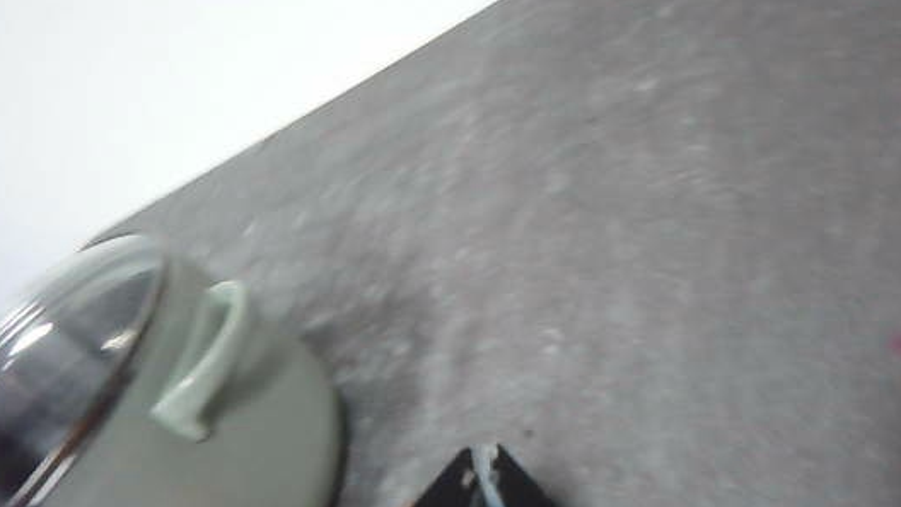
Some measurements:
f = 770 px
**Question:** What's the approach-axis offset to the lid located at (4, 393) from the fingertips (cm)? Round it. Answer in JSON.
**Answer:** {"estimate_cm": 24}

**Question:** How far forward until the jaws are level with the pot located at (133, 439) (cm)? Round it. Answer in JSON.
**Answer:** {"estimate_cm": 15}

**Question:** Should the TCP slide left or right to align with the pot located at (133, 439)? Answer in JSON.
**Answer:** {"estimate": "left"}

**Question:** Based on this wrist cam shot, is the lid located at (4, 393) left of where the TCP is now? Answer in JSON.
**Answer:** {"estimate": true}

